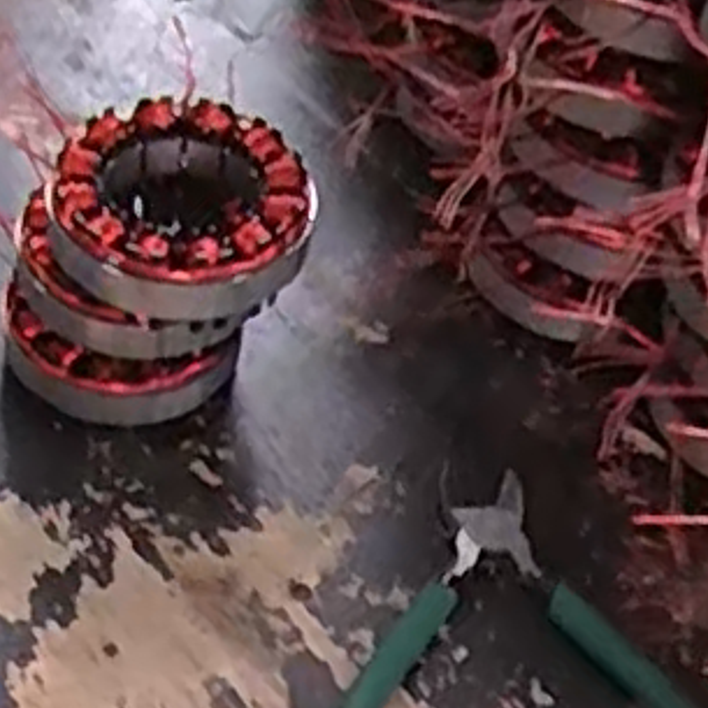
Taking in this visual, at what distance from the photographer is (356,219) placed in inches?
22.18

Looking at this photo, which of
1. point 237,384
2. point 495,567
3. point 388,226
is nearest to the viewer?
point 495,567

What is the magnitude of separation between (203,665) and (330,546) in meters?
0.06

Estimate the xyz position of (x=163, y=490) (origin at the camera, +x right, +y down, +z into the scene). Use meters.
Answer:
(-0.067, 0.048, 0.458)

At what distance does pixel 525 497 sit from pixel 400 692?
0.299 feet

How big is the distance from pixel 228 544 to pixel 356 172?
203 mm

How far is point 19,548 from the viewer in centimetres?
42.7

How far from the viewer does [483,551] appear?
449 millimetres

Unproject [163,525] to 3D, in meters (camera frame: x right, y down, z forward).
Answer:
(-0.066, 0.059, 0.446)

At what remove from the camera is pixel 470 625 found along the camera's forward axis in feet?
1.43

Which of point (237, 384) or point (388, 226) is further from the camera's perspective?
point (388, 226)

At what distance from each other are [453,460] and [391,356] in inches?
2.29

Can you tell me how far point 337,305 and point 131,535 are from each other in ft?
0.47

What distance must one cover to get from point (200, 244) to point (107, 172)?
0.05 metres

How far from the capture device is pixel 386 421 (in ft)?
1.62

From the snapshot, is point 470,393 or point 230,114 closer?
point 230,114

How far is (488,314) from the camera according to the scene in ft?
1.73

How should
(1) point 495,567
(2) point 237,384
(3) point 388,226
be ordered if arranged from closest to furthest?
(1) point 495,567 < (2) point 237,384 < (3) point 388,226

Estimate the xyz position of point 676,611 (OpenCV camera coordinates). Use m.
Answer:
(0.109, 0.087, 0.453)

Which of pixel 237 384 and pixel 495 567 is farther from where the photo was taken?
pixel 237 384

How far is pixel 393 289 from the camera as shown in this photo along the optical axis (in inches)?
21.17

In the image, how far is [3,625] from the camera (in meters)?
0.41

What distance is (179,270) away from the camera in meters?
0.41
